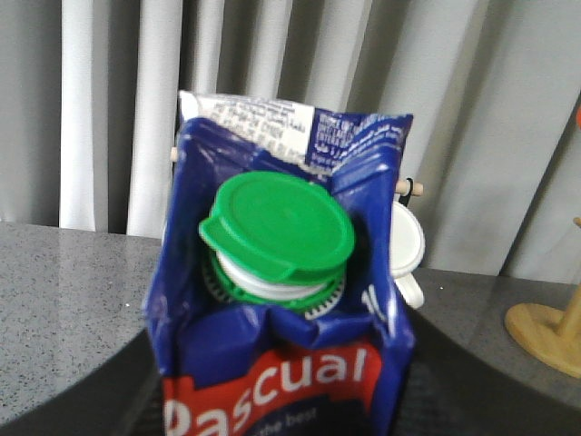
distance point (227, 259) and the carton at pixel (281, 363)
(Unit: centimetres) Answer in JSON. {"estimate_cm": 2.2}
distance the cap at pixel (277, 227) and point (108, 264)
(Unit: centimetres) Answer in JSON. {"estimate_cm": 48.7}
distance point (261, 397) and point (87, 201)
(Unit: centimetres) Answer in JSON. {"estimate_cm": 53.7}
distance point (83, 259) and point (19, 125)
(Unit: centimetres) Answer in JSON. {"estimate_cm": 17.5}
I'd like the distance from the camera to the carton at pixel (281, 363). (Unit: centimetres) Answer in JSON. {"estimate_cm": 8.1}
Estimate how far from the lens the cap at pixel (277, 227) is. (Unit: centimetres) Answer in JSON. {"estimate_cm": 8.3}
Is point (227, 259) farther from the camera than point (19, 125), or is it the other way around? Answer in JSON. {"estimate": "point (19, 125)"}
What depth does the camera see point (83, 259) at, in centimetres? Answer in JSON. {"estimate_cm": 51.7}
